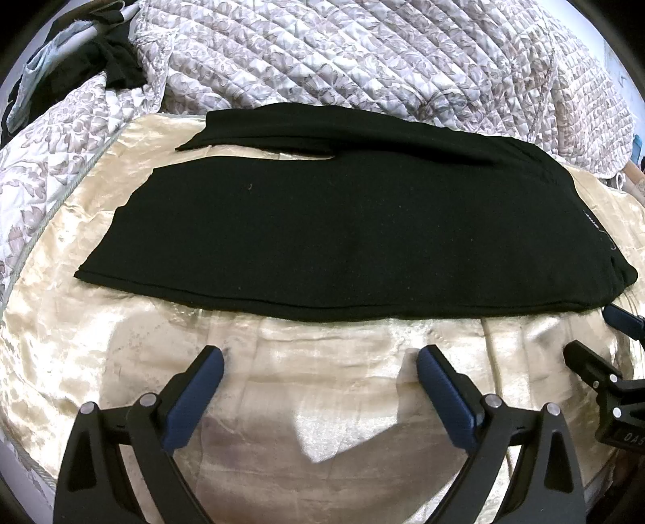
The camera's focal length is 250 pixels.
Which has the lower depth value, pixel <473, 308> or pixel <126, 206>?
pixel <473, 308>
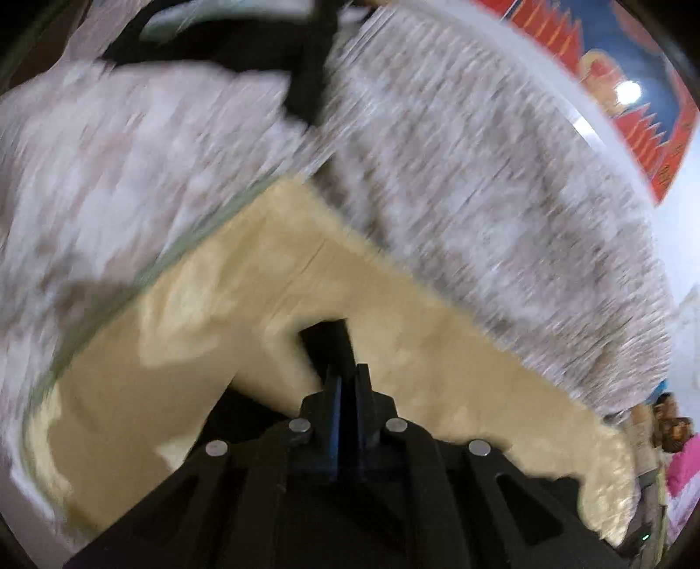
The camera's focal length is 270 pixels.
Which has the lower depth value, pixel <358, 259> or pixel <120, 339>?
pixel <120, 339>
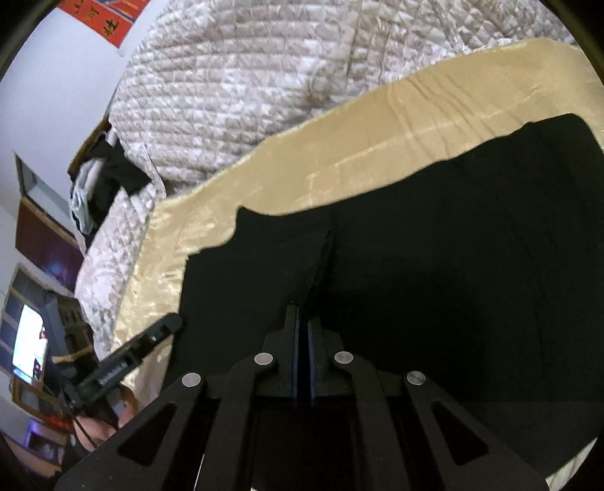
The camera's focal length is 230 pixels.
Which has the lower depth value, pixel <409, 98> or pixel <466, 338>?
pixel <466, 338>
